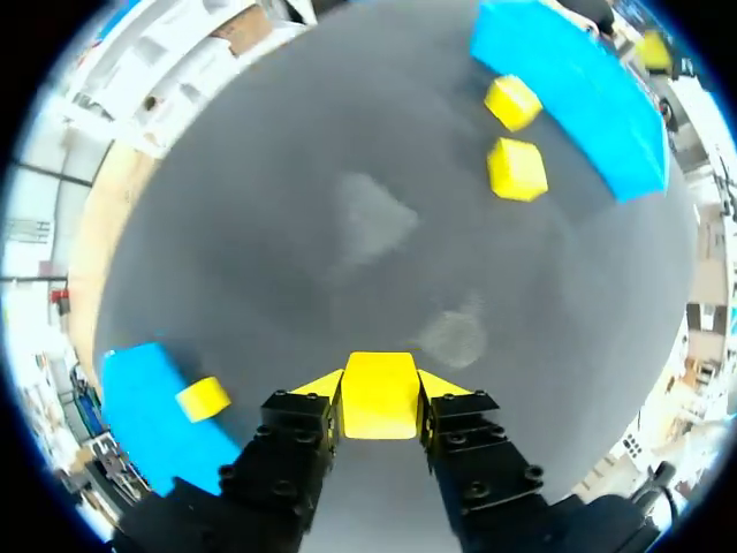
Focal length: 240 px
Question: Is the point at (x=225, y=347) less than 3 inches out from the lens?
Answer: No

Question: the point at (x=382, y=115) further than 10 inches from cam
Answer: No

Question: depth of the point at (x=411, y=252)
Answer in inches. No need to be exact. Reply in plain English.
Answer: Its depth is about 6 inches.

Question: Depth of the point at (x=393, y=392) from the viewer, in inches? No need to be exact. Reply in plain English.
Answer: Its depth is about 4 inches.

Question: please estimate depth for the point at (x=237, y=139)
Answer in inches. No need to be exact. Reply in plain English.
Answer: It's 6 inches away.

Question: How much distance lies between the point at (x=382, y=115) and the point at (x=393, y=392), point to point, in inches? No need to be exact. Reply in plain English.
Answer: Around 7 inches.

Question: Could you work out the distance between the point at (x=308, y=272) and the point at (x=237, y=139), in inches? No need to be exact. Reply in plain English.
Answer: The distance is about 6 inches.

